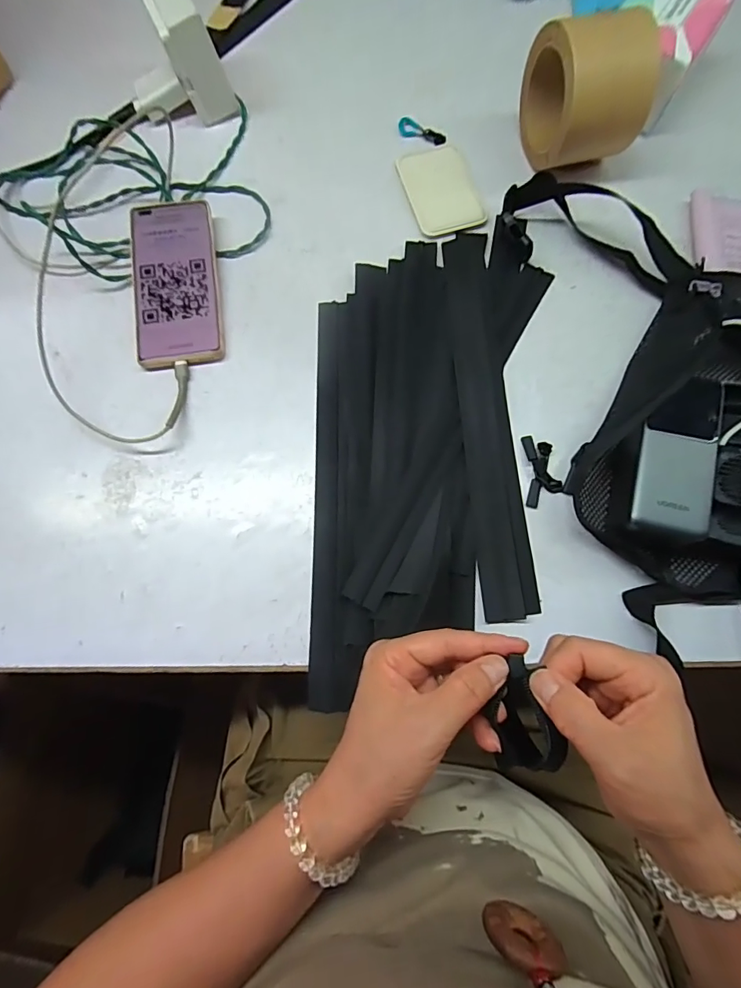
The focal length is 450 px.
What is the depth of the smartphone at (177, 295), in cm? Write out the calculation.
Edge pixels: (175, 202), (189, 365)
Actual size across the view ≈ 15.4 cm
Apparent size = √((189 - 175)² + (365 - 202)²) = 164 px
Distance = focal length · actual size / apparent size = 450 · 15.4 / 164 = 42.3 cm
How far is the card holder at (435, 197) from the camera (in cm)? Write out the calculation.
Edge pixels: (424, 150), (455, 232)
Actual size across the view ≈ 8.9 cm
Apparent size = √((455 - 424)² + (232 - 150)²) = 88 px
Distance = focal length · actual size / apparent size = 450 · 8.9 / 88 = 45.5 cm
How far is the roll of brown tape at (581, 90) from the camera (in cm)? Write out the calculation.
Edge pixels: (589, 14), (589, 164)
Actual size across the view ≈ 14.0 cm
Apparent size = 164 - 14 = 150 px
Distance = focal length · actual size / apparent size = 450 · 14.0 / 150 = 42.0 cm
